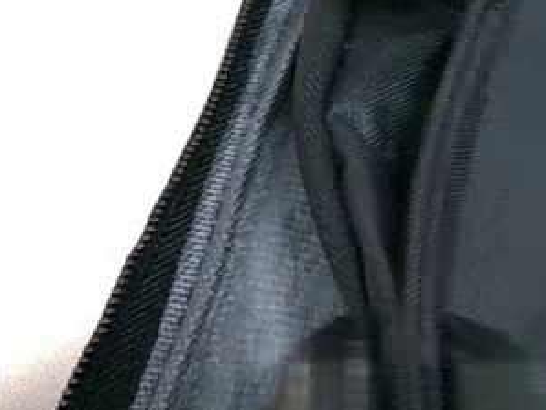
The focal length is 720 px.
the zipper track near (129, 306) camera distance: 9.2 cm.
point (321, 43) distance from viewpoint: 10.9 cm.
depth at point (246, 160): 10.1 cm.
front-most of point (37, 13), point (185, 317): Point (185, 317).
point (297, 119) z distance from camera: 10.4 cm.
